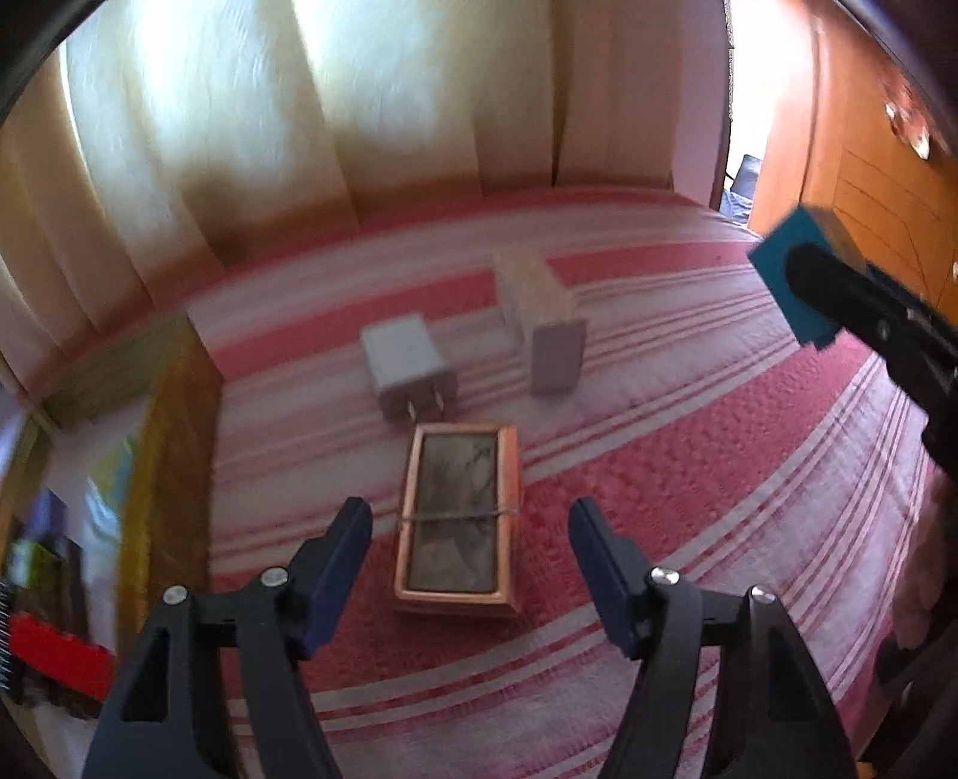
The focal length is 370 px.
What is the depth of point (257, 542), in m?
0.13
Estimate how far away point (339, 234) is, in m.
0.34
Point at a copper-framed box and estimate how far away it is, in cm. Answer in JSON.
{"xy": [490, 593], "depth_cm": 9.6}
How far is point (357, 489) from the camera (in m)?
0.14
